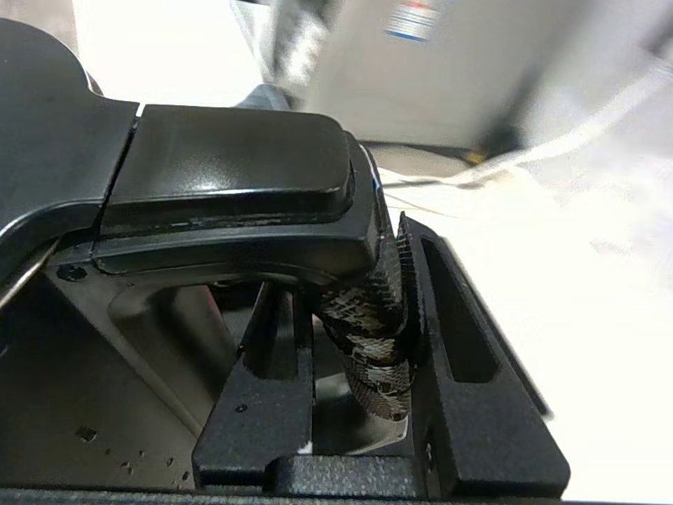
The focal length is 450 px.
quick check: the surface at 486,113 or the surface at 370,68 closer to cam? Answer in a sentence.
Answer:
It looks like the surface at 370,68 is nearer.
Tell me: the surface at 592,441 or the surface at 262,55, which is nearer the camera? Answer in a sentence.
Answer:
I'd say the surface at 592,441.
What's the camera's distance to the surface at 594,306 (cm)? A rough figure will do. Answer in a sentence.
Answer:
It's 59 cm away.
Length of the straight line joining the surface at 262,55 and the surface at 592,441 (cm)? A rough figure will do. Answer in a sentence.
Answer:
It comes to 59 cm.
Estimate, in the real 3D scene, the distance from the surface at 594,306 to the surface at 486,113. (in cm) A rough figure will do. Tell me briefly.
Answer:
Somewhere around 31 cm.
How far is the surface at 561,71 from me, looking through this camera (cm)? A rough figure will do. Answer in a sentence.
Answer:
It's 61 cm away.
